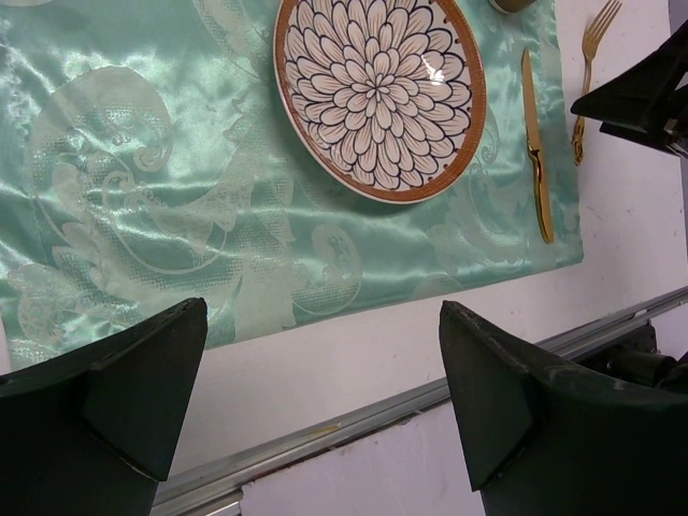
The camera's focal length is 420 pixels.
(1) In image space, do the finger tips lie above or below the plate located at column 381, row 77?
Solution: below
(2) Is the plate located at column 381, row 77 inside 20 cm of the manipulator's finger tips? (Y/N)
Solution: N
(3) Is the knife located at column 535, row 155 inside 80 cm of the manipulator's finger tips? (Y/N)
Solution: Y
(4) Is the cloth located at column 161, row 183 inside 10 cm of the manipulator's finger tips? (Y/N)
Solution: N
